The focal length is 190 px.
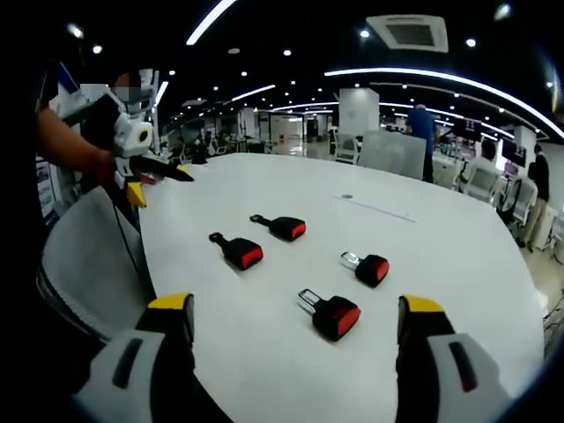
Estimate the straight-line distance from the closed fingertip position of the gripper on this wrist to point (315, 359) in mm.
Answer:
109

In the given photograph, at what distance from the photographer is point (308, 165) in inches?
43.68

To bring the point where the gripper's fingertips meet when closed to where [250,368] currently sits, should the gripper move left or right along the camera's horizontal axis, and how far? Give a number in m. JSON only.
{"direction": "left", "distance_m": 0.045}

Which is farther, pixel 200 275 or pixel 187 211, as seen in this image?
pixel 187 211

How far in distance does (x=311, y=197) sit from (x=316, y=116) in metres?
5.97

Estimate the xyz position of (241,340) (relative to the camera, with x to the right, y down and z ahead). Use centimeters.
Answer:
(-5.8, 15.2, 18.5)

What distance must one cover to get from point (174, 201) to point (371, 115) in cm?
490.2

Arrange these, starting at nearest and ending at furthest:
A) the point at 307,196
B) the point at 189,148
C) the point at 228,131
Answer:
the point at 307,196
the point at 189,148
the point at 228,131

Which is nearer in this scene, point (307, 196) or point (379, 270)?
point (379, 270)

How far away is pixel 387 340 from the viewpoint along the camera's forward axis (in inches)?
6.70

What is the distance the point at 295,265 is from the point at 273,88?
651.9 cm

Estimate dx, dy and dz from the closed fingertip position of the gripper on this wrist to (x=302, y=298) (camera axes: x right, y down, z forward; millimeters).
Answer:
(16, 56, 122)

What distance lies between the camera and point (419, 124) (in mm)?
1784

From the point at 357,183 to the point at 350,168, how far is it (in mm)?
324

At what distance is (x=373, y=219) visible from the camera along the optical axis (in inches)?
17.95

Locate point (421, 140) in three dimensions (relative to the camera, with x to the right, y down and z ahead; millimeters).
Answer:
(843, -478, 887)

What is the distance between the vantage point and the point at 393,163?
1010mm

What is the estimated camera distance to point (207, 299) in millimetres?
241

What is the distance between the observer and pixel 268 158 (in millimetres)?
1399

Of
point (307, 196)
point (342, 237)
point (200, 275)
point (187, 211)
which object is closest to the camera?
point (200, 275)

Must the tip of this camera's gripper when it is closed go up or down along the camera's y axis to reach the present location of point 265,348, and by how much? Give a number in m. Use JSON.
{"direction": "down", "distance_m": 0.093}

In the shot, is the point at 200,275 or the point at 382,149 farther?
the point at 382,149

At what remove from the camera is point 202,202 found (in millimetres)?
597

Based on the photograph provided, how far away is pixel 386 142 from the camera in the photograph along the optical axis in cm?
103.8

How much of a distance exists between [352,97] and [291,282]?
5218mm

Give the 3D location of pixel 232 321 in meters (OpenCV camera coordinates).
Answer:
(-0.074, 0.139, 0.210)

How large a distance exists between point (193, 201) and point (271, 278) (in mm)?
481
